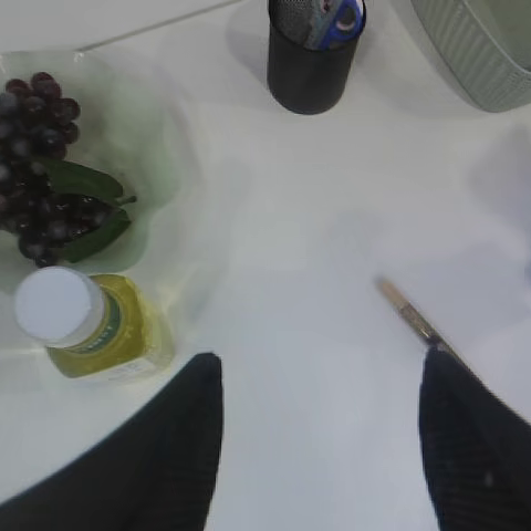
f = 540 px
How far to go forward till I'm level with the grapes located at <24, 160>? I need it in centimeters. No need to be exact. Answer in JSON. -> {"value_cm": 33}
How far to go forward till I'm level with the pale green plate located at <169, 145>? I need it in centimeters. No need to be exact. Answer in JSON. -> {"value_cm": 38}
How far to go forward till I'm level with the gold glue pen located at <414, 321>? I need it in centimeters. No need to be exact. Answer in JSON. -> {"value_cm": 34}
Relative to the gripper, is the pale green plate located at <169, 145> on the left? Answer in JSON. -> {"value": true}
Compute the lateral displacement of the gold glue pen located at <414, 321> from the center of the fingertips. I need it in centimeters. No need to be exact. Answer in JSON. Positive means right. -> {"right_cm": 9}
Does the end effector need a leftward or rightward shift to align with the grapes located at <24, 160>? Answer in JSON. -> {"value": "left"}
